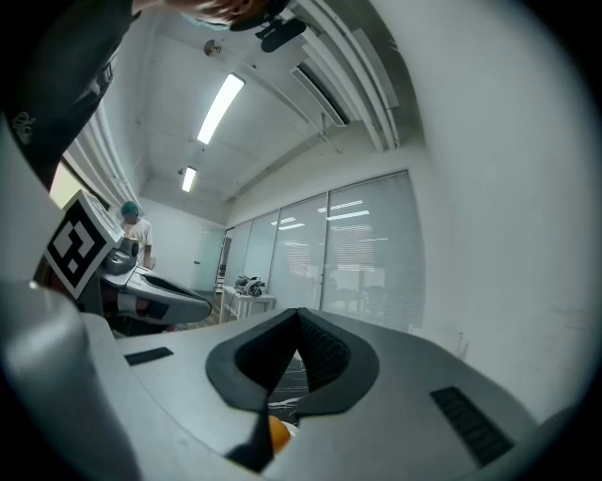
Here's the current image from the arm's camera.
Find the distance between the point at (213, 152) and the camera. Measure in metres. 2.52
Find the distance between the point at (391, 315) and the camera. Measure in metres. 1.08
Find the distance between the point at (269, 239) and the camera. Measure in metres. 2.66
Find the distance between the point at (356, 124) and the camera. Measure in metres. 1.86
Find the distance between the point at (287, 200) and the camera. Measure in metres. 2.56
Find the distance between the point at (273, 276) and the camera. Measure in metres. 2.32
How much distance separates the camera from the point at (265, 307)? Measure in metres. 2.18
